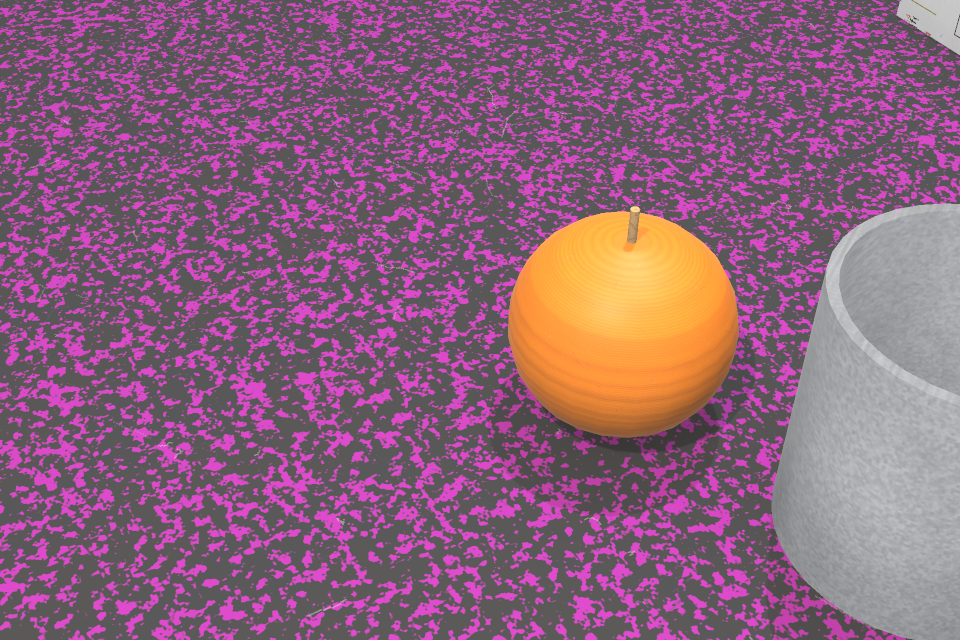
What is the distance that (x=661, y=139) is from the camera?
47.9cm

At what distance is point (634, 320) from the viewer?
1.073ft

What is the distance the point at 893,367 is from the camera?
0.904 feet

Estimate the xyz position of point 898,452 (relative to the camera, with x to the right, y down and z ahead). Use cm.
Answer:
(9.1, 2.9, 28.3)

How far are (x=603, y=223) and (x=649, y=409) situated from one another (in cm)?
5.1

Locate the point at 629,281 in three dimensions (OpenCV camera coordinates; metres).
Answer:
(0.038, -0.010, 0.330)

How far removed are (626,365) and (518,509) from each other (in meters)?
0.050

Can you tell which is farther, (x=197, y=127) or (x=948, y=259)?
(x=197, y=127)

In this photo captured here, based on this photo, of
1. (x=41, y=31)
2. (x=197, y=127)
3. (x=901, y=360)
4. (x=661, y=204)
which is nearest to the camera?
(x=901, y=360)

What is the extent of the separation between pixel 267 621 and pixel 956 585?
16.3 centimetres

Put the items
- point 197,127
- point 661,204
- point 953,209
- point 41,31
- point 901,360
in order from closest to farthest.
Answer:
point 953,209 < point 901,360 < point 661,204 < point 197,127 < point 41,31

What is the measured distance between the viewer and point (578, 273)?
334mm

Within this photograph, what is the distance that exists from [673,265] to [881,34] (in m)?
0.259

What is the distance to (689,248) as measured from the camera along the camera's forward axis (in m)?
0.342

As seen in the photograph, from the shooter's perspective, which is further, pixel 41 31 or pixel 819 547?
pixel 41 31

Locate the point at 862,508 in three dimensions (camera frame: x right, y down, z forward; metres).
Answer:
(0.088, 0.043, 0.300)

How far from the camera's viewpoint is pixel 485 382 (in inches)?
15.02

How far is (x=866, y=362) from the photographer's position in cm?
28.0

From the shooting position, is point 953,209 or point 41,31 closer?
point 953,209

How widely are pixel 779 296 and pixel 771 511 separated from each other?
90mm

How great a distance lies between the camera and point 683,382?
13.13 inches

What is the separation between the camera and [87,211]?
0.441m

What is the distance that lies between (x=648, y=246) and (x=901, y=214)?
63 mm
